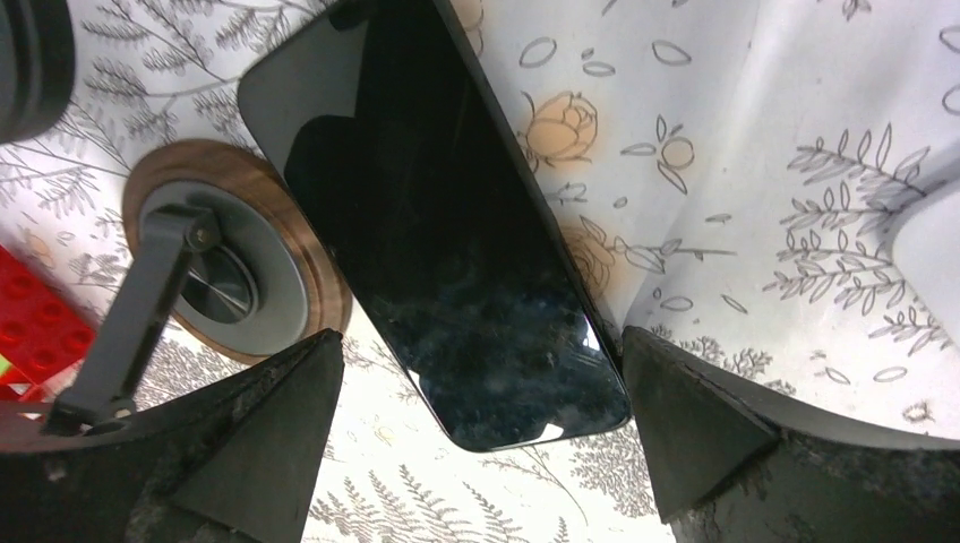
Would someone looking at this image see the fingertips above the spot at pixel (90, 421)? Yes.
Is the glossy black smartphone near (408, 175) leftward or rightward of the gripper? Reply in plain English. To center on the glossy black smartphone near (408, 175), the arm must translate left.
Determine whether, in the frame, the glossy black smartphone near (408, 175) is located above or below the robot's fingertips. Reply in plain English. In the frame, the glossy black smartphone near (408, 175) is above the robot's fingertips.
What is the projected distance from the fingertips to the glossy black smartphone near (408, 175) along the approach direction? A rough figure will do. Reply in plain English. The gripper's remaining advance to be level with the glossy black smartphone near (408, 175) is 0.03 m.
